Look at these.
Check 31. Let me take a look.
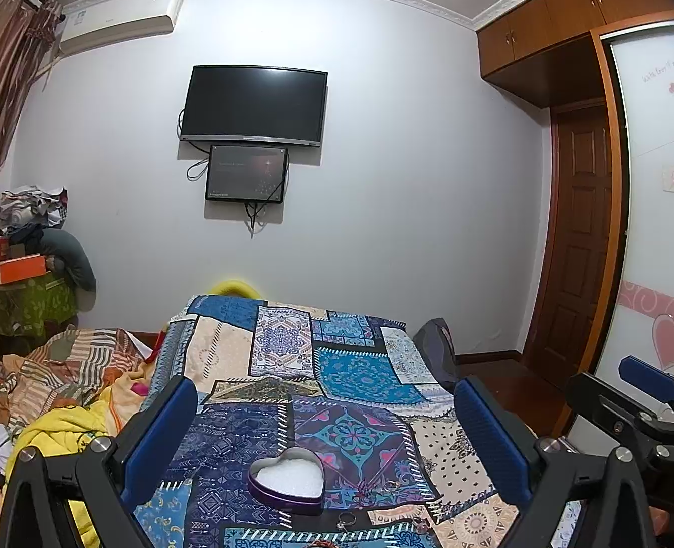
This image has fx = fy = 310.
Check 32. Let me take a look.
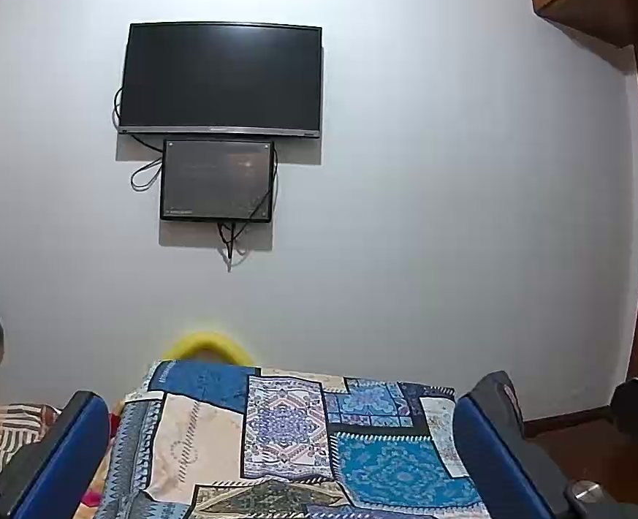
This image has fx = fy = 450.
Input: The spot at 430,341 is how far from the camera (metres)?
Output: Approximately 1.79m.
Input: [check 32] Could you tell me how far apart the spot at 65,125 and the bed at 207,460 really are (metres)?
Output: Approximately 1.39m.
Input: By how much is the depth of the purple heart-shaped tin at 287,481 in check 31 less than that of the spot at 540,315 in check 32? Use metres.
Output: 1.57m.
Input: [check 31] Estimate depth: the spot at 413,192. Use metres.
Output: Approximately 1.71m.
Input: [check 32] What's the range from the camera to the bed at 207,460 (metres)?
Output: Approximately 0.73m.
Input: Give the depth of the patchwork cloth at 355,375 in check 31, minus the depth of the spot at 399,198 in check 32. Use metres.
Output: -0.93m.
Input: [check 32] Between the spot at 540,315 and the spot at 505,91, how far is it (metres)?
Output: Approximately 1.01m.
